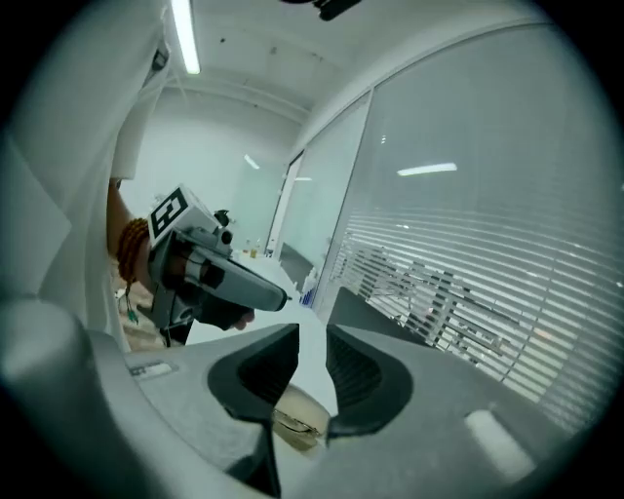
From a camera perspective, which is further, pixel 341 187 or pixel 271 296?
pixel 341 187

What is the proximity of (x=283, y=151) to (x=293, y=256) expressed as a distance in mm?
2143

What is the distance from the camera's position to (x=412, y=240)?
42.2 centimetres

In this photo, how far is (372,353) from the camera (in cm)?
6.1

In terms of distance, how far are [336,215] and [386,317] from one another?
0.58m

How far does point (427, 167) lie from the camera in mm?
392

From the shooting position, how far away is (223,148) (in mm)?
1999

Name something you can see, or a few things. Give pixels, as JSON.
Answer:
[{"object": "case", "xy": [295, 416]}]

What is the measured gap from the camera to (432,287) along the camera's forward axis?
1.116 feet

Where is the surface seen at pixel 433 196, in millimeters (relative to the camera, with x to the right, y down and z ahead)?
(382, -167, 373)

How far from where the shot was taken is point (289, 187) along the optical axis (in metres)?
2.09

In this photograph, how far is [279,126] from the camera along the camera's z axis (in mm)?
2135

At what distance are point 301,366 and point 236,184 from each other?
104.85 inches

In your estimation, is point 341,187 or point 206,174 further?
point 206,174

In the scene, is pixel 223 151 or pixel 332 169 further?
pixel 223 151

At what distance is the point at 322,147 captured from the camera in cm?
122.1

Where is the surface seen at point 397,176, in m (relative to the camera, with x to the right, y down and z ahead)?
(0.338, -0.288, 0.503)

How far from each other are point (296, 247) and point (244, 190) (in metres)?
1.79
